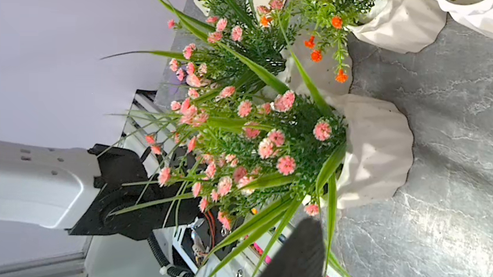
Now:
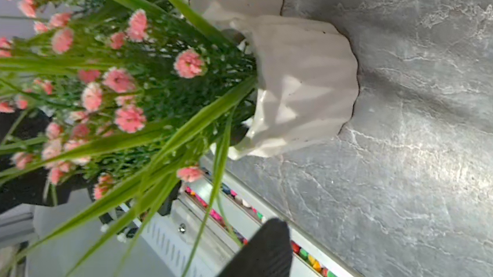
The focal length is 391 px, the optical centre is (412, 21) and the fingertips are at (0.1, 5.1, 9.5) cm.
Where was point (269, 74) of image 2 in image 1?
[354, 141]
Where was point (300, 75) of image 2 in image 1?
[375, 144]
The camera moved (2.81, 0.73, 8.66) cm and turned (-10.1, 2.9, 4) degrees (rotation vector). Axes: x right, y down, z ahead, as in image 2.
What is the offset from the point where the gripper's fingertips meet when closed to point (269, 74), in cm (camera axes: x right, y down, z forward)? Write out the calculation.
Match in image 1: (354, 141)
Lens distortion: small
Corrected for the turn = (354, 141) rotated by (10.1, -2.9, -4) degrees = (342, 74)
Shift in x = 342 − 269 = 73 px
Pixels from centre = 342 − 412 = -70 px
Depth = (focal length × move right − pixels from centre × move ahead) / shift = (391 × 2.81 − (-70) × 8.66) / 73 = (1098.71 − (-606.2)) / 73 = 1704.91 / 73 = 23.4 cm
Right of the camera ≈ -8.6 cm
Down from the camera ≈ 3.0 cm
Offset = (right, down, depth) − fingertips = (-8.6, 3.0, 23.4) − (0.1, 5.1, 9.5) = (-8.7, -2.1, 13.9) cm
If I closed now, would that point be between the fingertips? no
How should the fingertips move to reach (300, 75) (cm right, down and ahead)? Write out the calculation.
Match in image 1: (375, 144)
Lens distortion: small
Corrected for the turn = (375, 144) rotated by (10.1, -2.9, -4) degrees = (363, 75)
Shift in x = 363 − 300 = 63 px
Pixels from centre = 363 − 412 = -49 px
Depth = (focal length × move right − pixels from centre × move ahead) / shift = (391 × 2.81 − (-49) × 8.66) / 63 = (1098.71 − (-424.34)) / 63 = 1523.05 / 63 = 24.2 cm
Right of the camera ≈ -6.9 cm
Down from the camera ≈ 3.1 cm
Offset = (right, down, depth) − fingertips = (-6.9, 3.1, 24.2) − (0.1, 5.1, 9.5) = (-7.0, -2.0, 14.7) cm
If I closed now, would that point be between the fingertips? no
